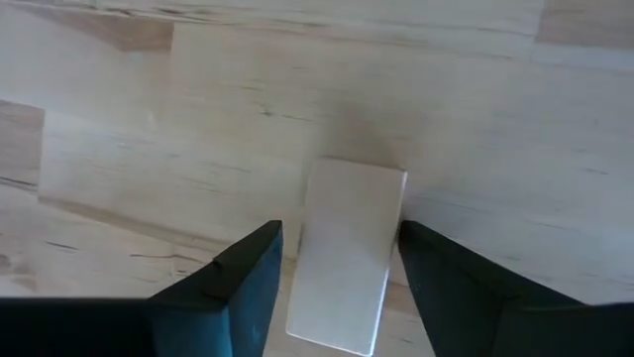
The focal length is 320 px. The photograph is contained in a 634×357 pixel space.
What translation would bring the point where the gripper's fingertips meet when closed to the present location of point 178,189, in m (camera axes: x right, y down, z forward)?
(-0.063, -0.016, 0.011)

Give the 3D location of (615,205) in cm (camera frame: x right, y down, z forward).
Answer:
(8.2, 0.7, 8.7)

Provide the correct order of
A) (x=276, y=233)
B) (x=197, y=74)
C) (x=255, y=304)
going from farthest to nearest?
(x=197, y=74)
(x=276, y=233)
(x=255, y=304)

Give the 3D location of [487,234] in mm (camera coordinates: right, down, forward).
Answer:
(51, 16, 96)

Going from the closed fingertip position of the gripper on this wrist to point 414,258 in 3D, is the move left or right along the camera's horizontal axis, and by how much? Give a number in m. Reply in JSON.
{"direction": "right", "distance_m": 0.018}

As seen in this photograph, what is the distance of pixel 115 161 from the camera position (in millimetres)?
126

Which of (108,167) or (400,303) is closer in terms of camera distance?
(400,303)

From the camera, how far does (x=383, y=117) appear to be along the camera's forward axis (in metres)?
0.100

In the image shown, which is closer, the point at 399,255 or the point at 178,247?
the point at 399,255

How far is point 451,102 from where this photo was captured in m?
0.095

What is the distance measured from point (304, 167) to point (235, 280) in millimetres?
50

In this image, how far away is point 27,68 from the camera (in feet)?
0.433

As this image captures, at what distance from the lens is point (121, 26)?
11.9 cm

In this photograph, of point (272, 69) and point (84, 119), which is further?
point (84, 119)

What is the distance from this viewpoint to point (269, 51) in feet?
0.349

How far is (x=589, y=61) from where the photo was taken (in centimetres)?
8.5

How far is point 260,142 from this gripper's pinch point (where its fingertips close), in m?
0.045

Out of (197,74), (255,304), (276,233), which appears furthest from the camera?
(197,74)

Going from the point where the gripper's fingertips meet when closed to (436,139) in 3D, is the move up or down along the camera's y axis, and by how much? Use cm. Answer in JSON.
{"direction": "up", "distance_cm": 3.2}

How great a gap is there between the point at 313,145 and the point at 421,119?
0.114 feet

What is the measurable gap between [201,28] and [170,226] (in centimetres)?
7.4

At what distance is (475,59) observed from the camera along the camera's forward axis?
0.302ft

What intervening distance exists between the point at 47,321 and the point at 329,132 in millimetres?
83

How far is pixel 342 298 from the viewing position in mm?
97

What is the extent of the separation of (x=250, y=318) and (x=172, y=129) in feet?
0.266

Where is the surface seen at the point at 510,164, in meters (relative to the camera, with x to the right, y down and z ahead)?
(0.056, -0.005, 0.093)

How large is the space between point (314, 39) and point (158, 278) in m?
0.107
